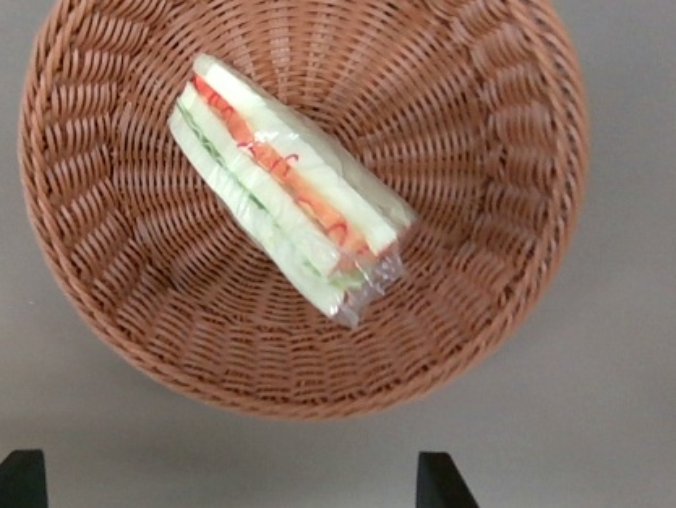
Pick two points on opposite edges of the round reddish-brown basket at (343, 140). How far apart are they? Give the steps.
Physical span ≈ 28.5 cm
Edge pixels: (20, 140), (586, 140)
Span in pixels = 586 - 20 = 566 px
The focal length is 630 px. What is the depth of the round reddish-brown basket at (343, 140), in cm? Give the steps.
Distance from the camera = focal length * physical span / span in pixels = 630 * 28.5 / 566 = 31.7 cm
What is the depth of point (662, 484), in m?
0.46
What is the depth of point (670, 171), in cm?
37.0
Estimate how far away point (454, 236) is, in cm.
37.8
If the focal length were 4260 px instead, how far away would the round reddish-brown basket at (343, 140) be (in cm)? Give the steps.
Distance from the camera = focal length * physical span / span in pixels = 4260 * 28.5 / 566 = 214.5 cm
